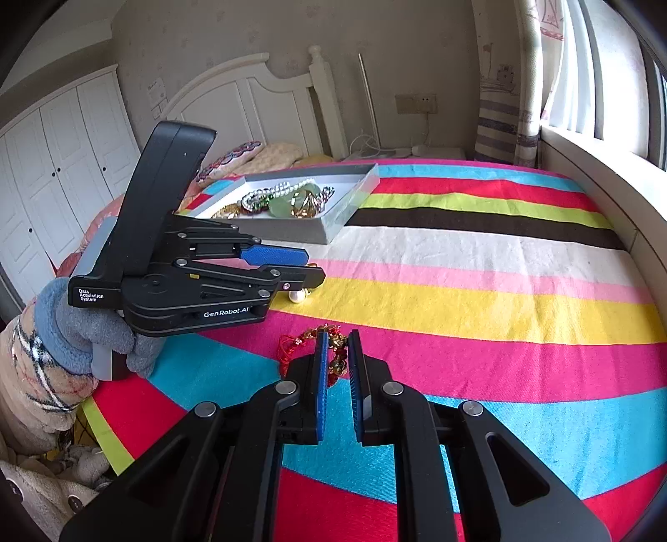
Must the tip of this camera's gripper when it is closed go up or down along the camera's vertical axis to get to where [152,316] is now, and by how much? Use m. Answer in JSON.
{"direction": "up", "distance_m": 0.018}

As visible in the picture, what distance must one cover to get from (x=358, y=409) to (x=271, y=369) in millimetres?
110

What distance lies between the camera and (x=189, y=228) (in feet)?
0.547

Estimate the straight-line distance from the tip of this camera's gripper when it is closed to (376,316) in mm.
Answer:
59

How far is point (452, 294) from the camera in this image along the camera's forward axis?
0.179 meters

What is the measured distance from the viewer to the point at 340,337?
133 mm

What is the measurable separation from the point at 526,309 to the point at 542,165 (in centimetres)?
50.9

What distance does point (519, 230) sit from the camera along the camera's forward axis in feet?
0.707

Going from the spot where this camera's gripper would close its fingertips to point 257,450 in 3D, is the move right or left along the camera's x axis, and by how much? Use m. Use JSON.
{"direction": "left", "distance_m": 0.020}

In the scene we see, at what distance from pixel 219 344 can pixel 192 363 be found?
31mm

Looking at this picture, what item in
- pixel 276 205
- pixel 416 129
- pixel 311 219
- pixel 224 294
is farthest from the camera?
pixel 416 129

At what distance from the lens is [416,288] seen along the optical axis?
0.192 m

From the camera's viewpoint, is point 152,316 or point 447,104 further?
point 447,104

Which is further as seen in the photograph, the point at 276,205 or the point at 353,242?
the point at 276,205

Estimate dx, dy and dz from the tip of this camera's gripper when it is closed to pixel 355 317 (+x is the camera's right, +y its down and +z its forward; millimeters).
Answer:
(13, -6, 56)

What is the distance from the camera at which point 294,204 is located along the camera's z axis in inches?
12.39

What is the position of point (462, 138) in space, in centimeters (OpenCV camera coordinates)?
(54.2, -58.7, 88.8)

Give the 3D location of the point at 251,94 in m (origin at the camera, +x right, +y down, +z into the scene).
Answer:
(-0.435, -0.933, 1.035)

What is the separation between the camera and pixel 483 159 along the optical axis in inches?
25.58

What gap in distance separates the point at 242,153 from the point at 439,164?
0.942 metres

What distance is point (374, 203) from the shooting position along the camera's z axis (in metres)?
0.318

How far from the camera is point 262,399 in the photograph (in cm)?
6.7

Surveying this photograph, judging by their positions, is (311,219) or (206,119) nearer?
(311,219)

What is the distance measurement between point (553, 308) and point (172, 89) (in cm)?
211.0

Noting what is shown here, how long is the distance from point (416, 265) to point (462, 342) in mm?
84

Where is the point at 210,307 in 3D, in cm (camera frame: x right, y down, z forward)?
(-6.1, 1.5, 11.4)

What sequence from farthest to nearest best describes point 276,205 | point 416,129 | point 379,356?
point 416,129, point 276,205, point 379,356
